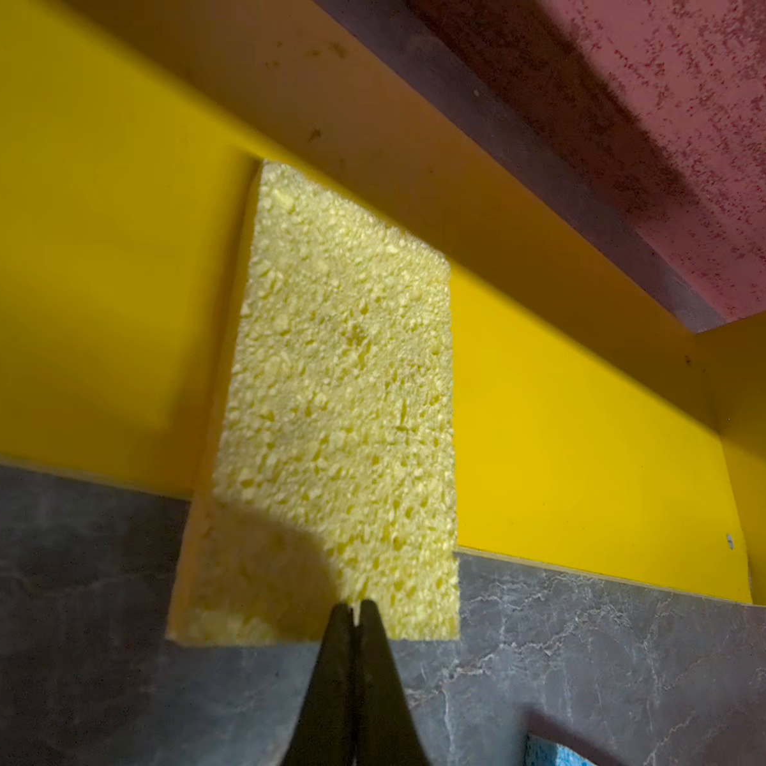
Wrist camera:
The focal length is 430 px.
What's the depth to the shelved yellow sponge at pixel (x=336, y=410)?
About 11.8 cm
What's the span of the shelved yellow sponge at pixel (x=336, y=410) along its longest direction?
About 12.1 cm
